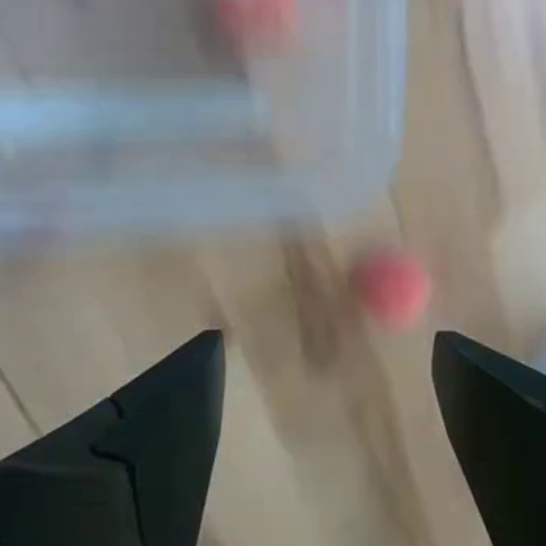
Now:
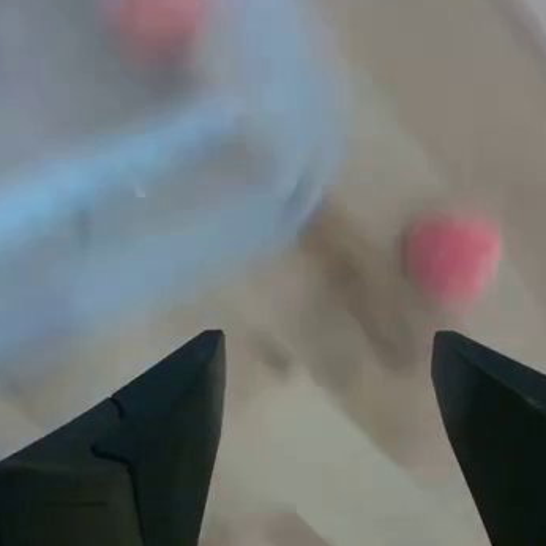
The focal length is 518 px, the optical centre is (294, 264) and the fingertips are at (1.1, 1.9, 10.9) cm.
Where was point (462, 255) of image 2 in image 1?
[400, 291]
